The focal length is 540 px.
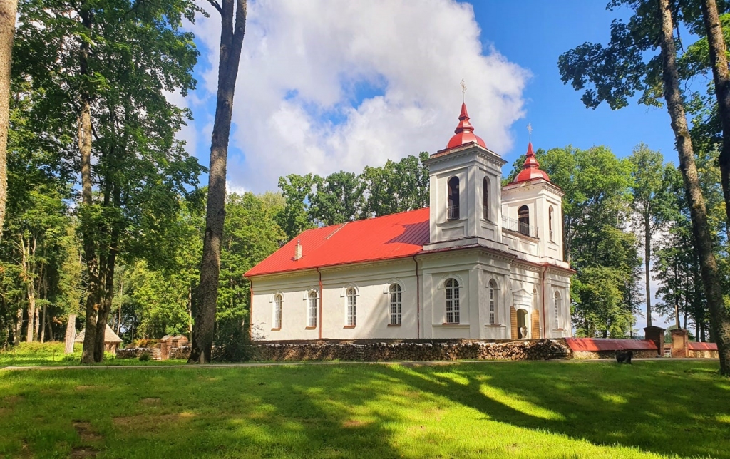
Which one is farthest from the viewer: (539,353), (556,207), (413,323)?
(556,207)

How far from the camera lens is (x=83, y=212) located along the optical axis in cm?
1688

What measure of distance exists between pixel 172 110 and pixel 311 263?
1331 cm

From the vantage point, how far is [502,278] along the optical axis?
25516mm

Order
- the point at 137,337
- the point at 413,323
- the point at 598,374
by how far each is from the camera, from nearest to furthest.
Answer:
the point at 598,374 < the point at 413,323 < the point at 137,337

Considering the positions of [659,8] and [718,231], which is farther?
[718,231]

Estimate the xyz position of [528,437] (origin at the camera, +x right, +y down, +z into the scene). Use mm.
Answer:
(2573, 3268, 8523)

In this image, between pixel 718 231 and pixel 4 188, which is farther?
pixel 718 231

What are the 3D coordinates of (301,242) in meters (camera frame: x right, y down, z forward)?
(-4.36, 0.90, 37.03)

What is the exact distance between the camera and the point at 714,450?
317 inches

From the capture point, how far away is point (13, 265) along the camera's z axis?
1435 inches

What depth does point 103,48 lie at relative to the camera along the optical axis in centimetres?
1847

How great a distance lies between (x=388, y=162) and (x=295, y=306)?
1928cm

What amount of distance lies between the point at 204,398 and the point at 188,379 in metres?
1.55

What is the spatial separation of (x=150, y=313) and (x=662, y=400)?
129ft

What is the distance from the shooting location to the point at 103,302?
61.3 ft

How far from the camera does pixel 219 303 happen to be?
4106cm

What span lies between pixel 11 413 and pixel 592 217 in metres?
42.0

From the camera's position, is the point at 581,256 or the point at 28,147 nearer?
the point at 28,147

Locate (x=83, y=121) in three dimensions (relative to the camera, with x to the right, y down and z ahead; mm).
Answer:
(-9420, -3608, 18109)

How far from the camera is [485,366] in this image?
15688 mm

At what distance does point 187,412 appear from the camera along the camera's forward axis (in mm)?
8836

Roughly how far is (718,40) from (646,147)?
128 feet
